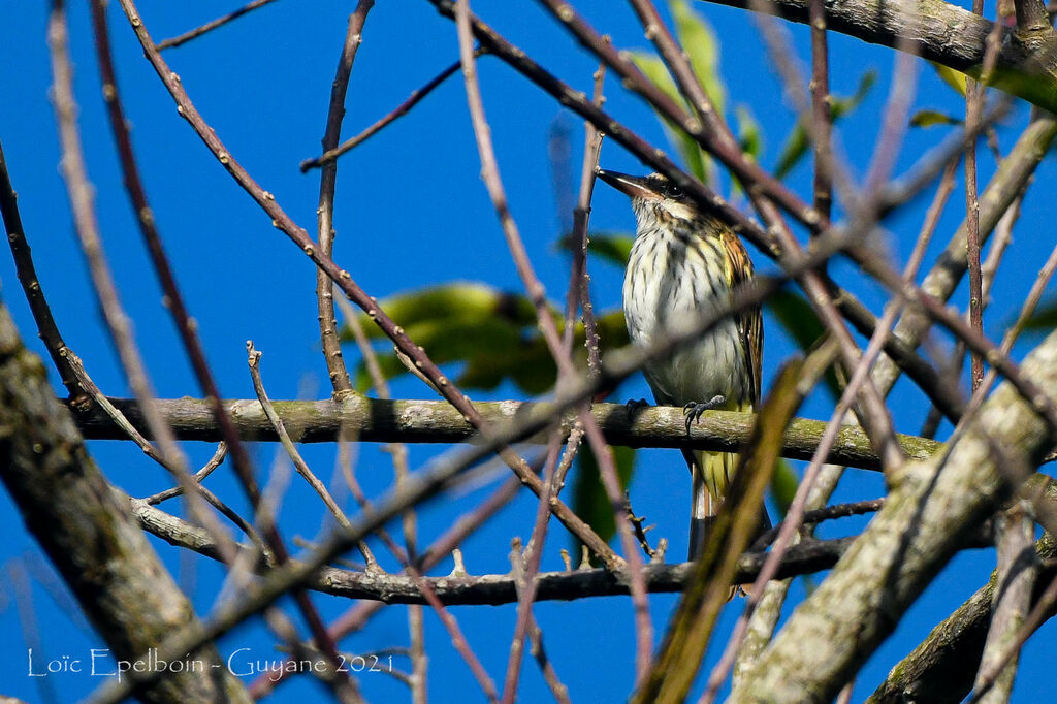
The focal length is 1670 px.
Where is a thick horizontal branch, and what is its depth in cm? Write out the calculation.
Pixel: (460, 429)
Opposite edges: (74, 410), (936, 442)
Span in the image = √((936 - 74)² + (442 - 410)²) = 863 px
Real span ≈ 34.2 cm
Depth = focal length × real span / span in the image = 1670 × 34.2 / 863 = 66.2 cm
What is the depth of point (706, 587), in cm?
41.3
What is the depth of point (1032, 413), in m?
0.430
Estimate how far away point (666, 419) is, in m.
0.687
